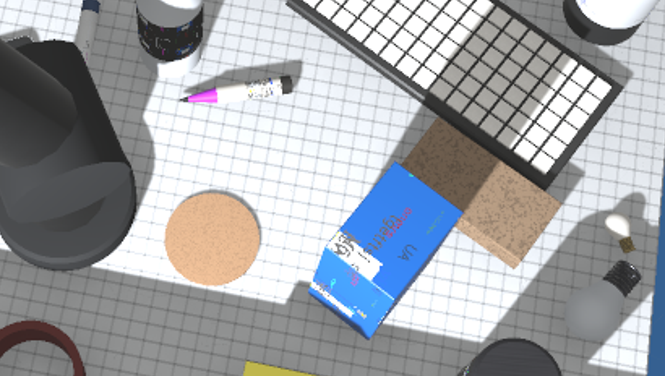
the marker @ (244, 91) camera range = 1.26 m
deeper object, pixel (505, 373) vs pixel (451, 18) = Pixel (451, 18)
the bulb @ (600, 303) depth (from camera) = 1.20 m
